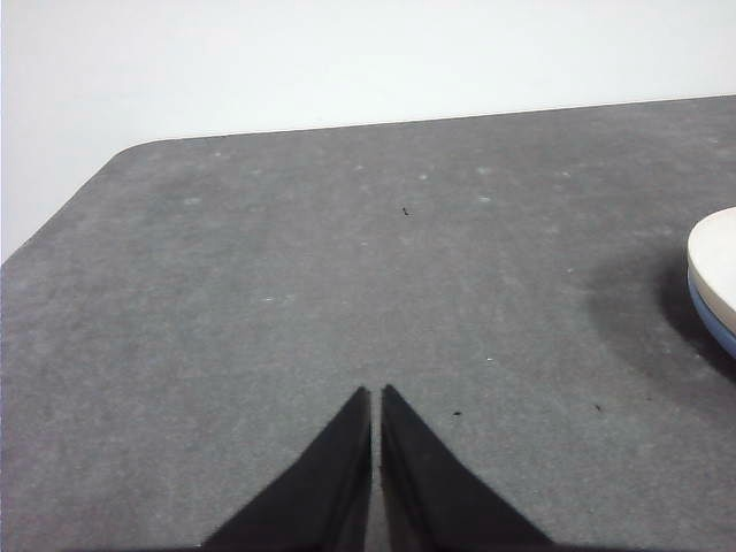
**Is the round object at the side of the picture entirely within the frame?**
No, only partly.

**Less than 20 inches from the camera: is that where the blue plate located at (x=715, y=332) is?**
Yes.

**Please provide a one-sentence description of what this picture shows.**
The picture shows a mostly bare, dark grey surface in front of a white background, with a round white and blue object partly visible at the right edge and a blurred dark shape at the bottom.

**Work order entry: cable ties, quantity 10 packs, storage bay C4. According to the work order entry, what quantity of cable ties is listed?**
The listed quantity is 10 packs.

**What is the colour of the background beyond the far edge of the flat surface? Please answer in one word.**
White

